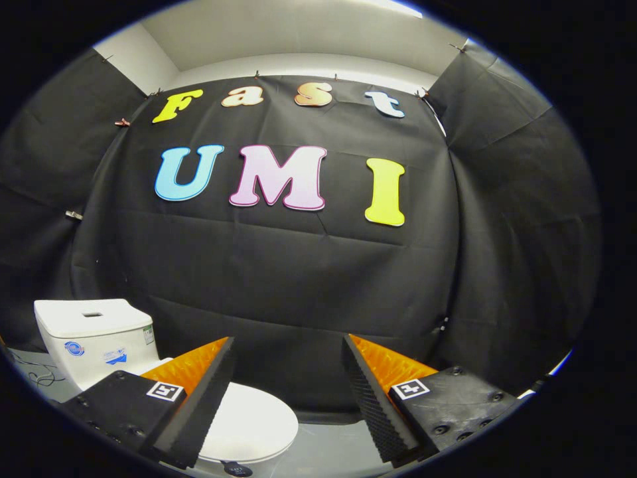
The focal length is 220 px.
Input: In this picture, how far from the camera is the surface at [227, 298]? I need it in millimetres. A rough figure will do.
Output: roughly 721 mm
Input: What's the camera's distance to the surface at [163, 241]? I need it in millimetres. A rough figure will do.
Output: roughly 753 mm
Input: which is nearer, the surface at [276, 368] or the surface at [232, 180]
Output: the surface at [276, 368]
